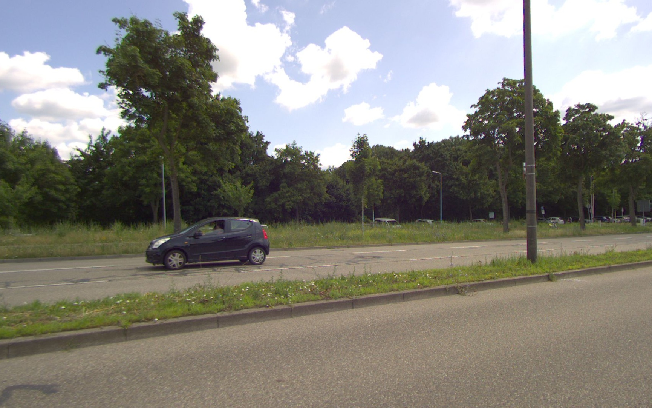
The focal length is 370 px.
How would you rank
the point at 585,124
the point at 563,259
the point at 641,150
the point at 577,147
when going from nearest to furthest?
the point at 563,259 → the point at 585,124 → the point at 577,147 → the point at 641,150

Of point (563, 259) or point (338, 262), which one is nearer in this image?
point (563, 259)

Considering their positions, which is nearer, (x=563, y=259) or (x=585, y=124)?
(x=563, y=259)

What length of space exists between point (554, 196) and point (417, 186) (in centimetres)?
3472

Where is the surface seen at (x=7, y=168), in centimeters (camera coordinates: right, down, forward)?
(-2309, -243, 2762)

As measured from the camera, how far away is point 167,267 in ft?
35.5

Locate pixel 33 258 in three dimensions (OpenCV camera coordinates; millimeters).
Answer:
(-10380, 1879, 13445)

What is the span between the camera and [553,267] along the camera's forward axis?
866cm

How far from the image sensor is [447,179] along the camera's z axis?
55.8 meters

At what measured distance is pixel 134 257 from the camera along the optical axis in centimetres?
1432

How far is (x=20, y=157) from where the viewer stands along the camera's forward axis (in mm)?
28335

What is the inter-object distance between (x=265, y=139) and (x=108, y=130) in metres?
16.2

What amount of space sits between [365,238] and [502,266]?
12957 mm

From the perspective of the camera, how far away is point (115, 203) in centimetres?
3881

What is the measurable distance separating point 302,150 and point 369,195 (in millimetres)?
10503

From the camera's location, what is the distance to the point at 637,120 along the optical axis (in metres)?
38.8

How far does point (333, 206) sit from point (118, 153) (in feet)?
81.2

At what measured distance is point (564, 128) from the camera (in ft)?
112

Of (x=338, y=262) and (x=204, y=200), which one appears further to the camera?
(x=204, y=200)

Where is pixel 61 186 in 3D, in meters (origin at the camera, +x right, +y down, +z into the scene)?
(-22.46, -1.42, 32.25)

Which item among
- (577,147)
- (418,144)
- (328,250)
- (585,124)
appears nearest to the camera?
(328,250)

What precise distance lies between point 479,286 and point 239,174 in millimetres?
39925

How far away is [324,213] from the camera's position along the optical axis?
50732 millimetres
